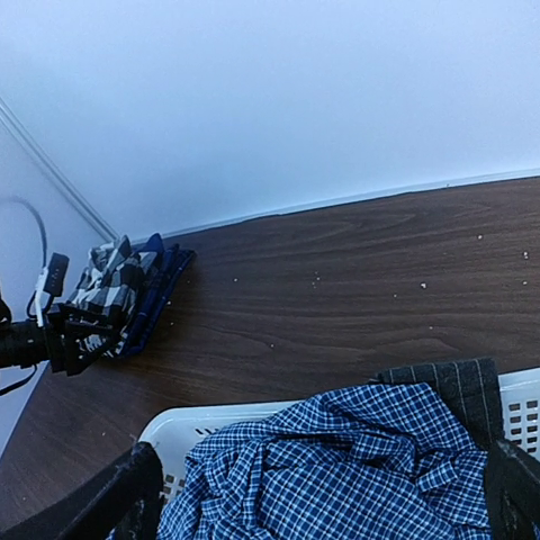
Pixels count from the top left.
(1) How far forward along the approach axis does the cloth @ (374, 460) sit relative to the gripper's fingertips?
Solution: 7.2 centimeters
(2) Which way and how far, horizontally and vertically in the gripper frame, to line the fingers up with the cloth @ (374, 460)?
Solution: 2.9 centimeters right and 9.0 centimeters down
